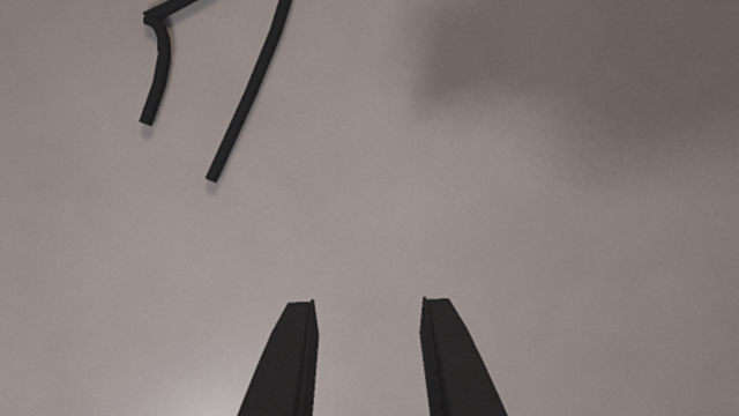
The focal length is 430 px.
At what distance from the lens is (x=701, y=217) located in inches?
7.71

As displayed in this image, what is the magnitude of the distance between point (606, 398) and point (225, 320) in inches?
6.90

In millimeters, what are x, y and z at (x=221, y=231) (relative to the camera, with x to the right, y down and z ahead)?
(-64, 10, 189)

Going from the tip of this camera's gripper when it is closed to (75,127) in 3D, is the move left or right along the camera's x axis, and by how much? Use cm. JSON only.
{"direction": "left", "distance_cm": 12.5}

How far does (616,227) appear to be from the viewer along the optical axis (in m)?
0.195

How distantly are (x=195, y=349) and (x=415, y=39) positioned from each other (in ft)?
0.542

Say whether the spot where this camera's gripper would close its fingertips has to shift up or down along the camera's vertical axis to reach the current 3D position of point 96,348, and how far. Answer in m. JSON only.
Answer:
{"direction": "down", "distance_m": 0.033}

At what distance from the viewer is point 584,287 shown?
0.195 meters

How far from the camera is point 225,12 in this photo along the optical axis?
0.606 feet

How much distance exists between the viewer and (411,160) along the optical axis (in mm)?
190

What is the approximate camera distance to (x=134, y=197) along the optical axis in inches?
7.35

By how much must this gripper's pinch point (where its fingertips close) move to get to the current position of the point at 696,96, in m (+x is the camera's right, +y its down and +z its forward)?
(0.146, -0.078, 0.081)

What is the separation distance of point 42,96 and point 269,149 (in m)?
0.098

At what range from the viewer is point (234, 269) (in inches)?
7.46

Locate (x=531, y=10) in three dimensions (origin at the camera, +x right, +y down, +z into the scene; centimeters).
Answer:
(7.1, -8.6, 18.9)

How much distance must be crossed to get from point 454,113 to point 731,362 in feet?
0.561

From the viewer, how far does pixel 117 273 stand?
18.8 centimetres

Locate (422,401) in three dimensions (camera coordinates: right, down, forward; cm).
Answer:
(2.4, 8.7, 19.5)

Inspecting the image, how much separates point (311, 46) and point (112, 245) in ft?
0.396

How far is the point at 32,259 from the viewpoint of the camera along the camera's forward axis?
0.186 m

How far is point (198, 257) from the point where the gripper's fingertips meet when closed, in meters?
0.107

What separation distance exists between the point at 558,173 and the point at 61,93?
0.216 meters
